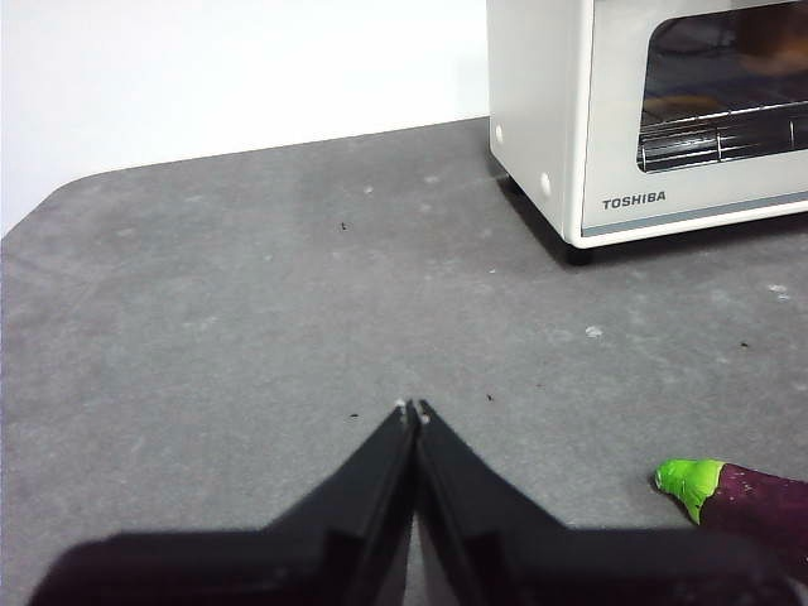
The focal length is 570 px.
Prompt: how far till the fingertips are even with the dark purple eggplant
Report lengths in inches. Leave out the unit.
Response: 2.8

Prompt: How should I move, left or right, to get my gripper in line with the dark purple eggplant?
Response: right

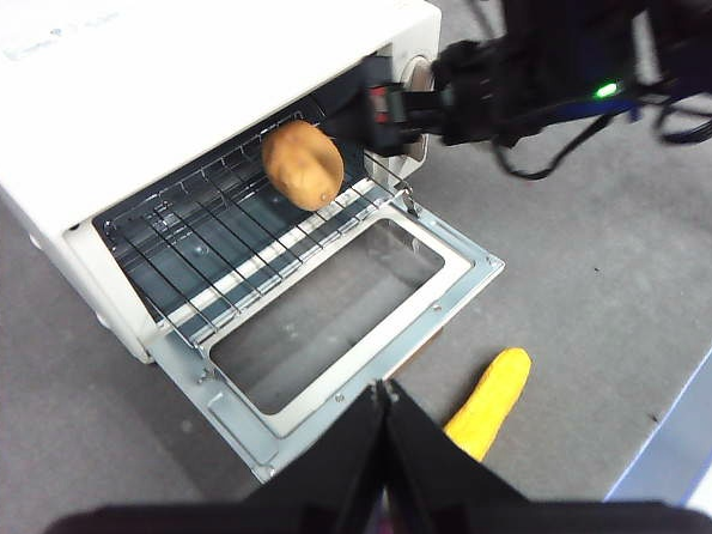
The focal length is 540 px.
Prompt: how far till the fingertips are even with the tan-brown potato
Report lengths in inches. Leave out the unit.
Response: 15.0

Prompt: How should I move, left or right, to get my gripper in line with the tan-brown potato?
Response: left

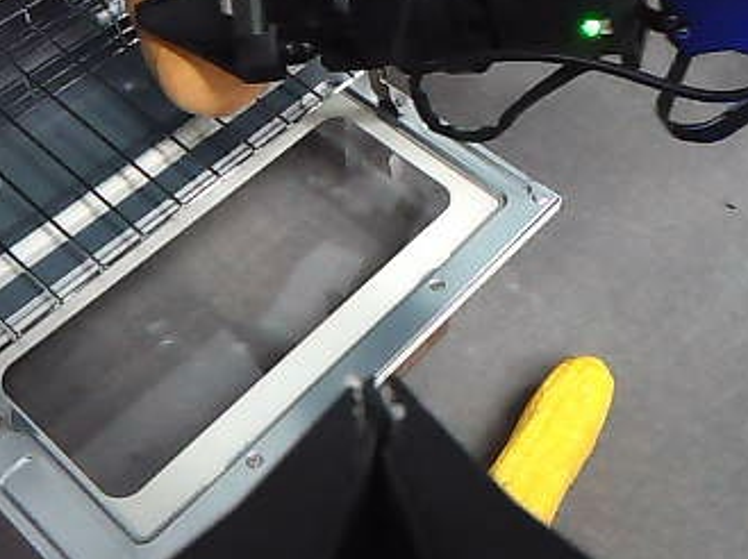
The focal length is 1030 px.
Prompt: how far till the fingertips are even with the yellow corn cob
Report lengths in inches. Leave out the unit.
Response: 11.3

Prompt: How should I move, left or right, to get my gripper in line with the yellow corn cob?
Response: right

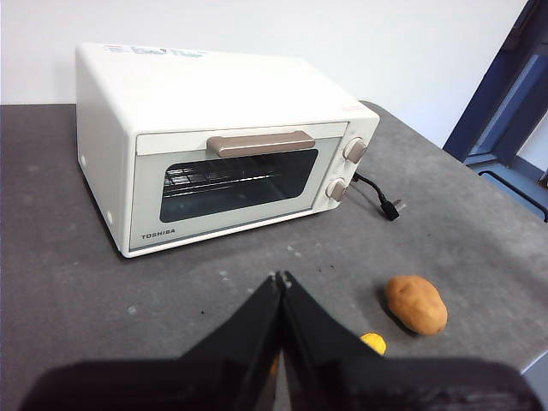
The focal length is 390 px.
Prompt: how far till the fingertips are even with the potato
Report lengths in inches. Leave out the unit.
Response: 13.0

Prompt: How should I move, left or right, to get my gripper in line with the potato?
Response: right

